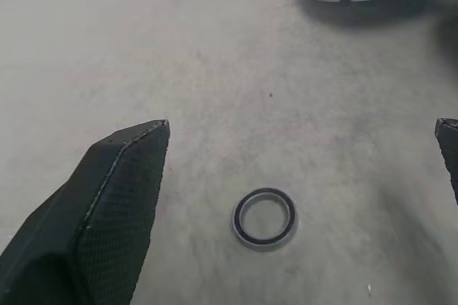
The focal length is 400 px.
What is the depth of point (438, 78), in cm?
14.7
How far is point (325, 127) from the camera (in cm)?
14.0
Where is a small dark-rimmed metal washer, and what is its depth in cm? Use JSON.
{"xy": [266, 193], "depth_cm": 12.4}
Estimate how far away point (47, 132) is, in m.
0.170
